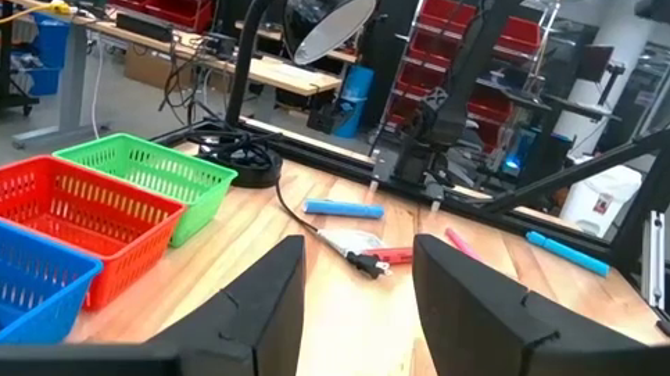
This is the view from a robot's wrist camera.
<question>Distance of the spot at column 584, row 332 from the lens?
[1] 62 millimetres [2] 35 millimetres [3] 111 millimetres</question>
<answer>1</answer>
<question>What's the distance to the spot at column 350, row 194 from the camera position?
[1] 333 millimetres [2] 157 millimetres [3] 74 millimetres [4] 708 millimetres</question>
<answer>4</answer>
<question>Verify: the spot at column 311, row 57 has smaller depth from the camera than the spot at column 68, row 11.
[1] No [2] Yes</question>
<answer>2</answer>
